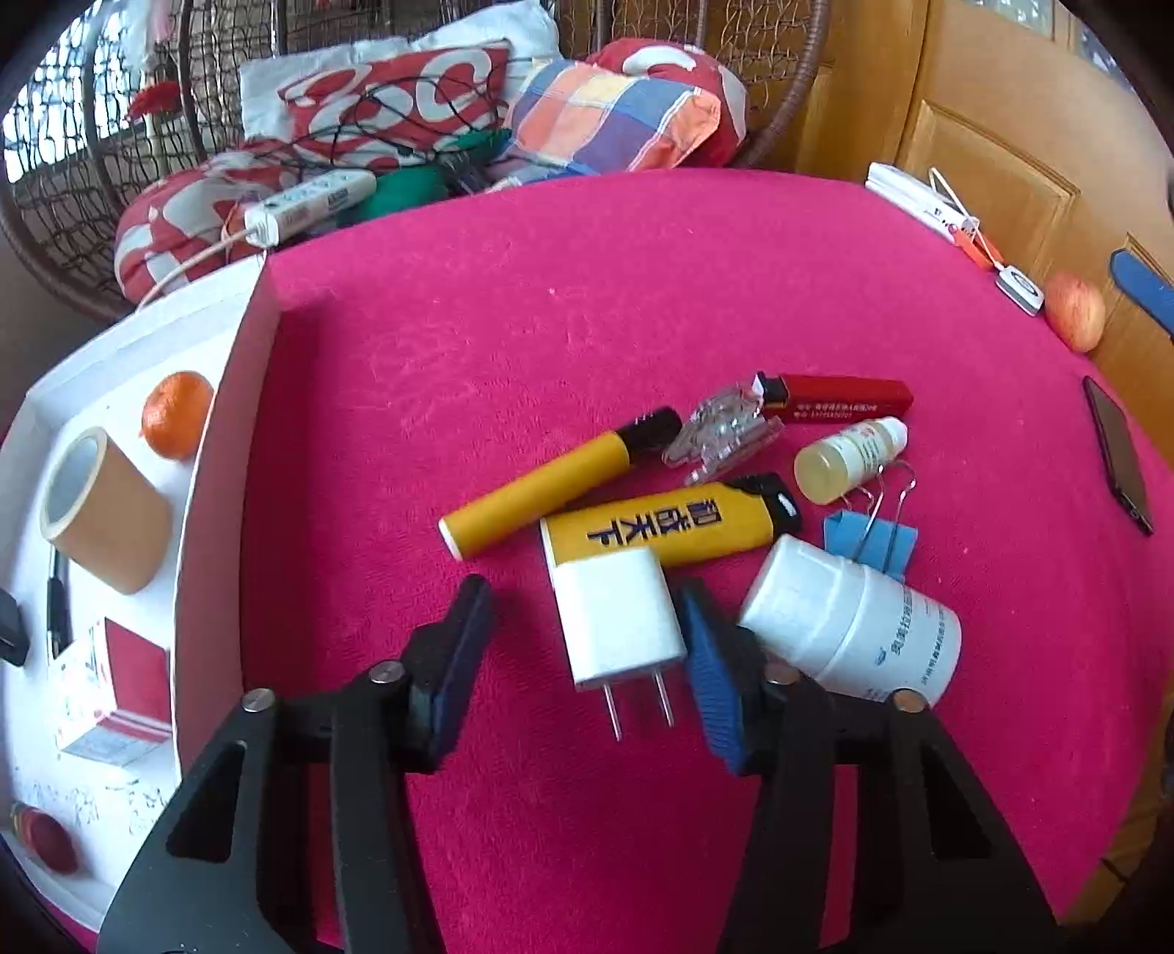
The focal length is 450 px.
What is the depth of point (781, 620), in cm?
9.1
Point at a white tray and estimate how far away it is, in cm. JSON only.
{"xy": [221, 470], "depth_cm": 11.9}
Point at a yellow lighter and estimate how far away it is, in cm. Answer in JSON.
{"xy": [661, 525], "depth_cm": 12.5}
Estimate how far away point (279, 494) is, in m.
0.143
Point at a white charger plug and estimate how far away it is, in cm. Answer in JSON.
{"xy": [621, 613], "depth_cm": 9.8}
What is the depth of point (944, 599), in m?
0.121
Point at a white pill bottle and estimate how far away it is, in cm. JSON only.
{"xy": [852, 624], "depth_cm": 8.6}
